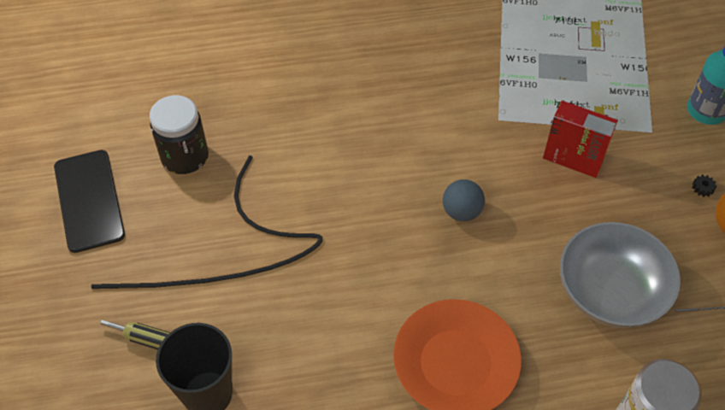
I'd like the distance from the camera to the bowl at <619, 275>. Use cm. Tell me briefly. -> It's 114.9 centimetres away.
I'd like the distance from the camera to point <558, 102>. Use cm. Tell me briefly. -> It's 130.7 centimetres away.
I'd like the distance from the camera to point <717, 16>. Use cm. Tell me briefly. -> It's 139.8 centimetres away.
